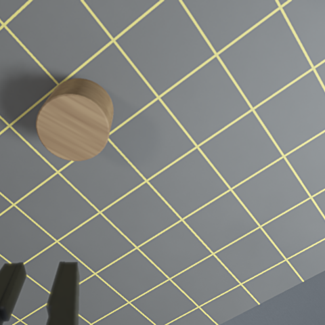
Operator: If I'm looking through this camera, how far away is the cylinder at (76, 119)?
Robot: 18.7 cm
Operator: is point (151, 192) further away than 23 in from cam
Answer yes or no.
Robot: No
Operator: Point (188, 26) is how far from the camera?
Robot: 19.8 cm
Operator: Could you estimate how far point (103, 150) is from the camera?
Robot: 23.0 cm
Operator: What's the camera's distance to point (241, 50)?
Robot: 20.5 cm
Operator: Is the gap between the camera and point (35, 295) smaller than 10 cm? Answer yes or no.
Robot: No
